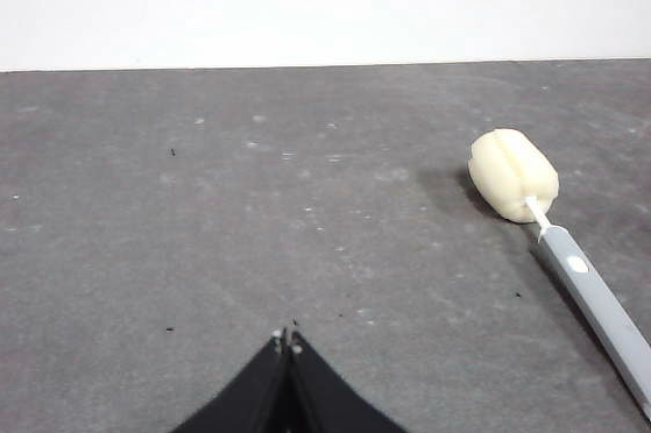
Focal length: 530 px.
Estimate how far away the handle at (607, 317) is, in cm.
28.8
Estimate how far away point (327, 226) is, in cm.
40.0
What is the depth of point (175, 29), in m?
0.690
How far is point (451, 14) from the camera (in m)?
0.742
